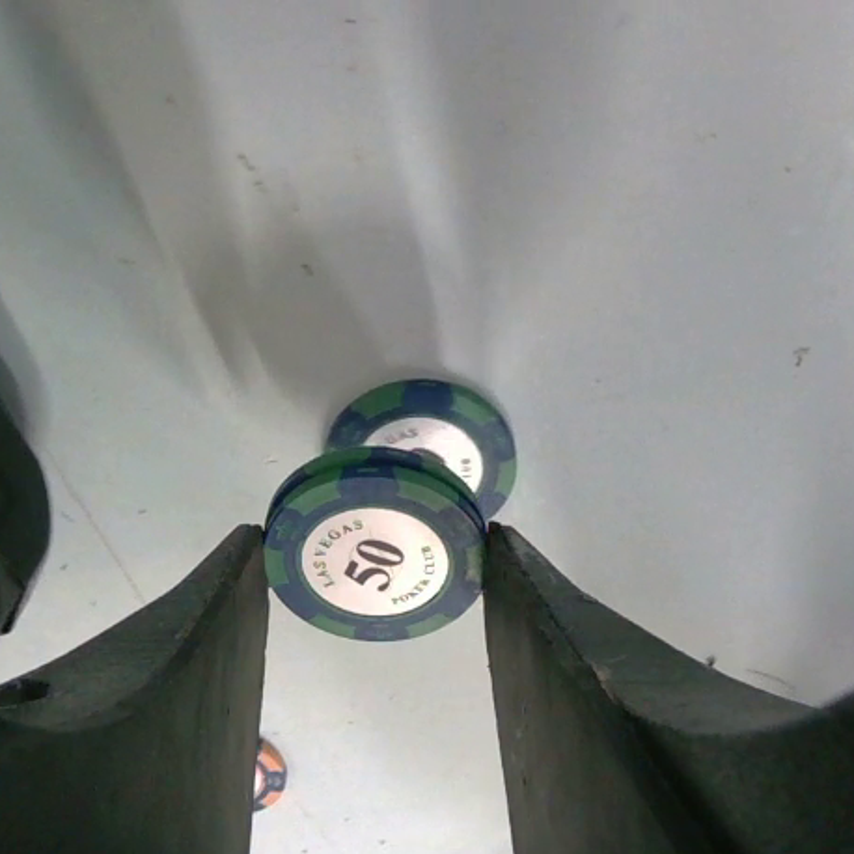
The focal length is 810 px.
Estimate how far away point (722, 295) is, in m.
0.144
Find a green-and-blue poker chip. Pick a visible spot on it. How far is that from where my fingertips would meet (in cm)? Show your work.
Where the fingertips would meet: at (378, 543), depth ~ 14.9 cm
Green-and-blue poker chip: at (416, 414), depth ~ 15.9 cm
Ahead = object depth - fingertip depth = 15.9 - 14.9 = 1.0 cm
Right of the fingertips ~ 0.8 cm
Down from the fingertips ~ -2.4 cm
Straight-line distance = sqrt(ahead**2 + right**2 + down**2) = sqrt(1.0**2 + 0.8**2 + (-2.4)**2) = 2.7 cm
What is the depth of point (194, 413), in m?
0.163
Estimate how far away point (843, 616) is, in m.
0.189
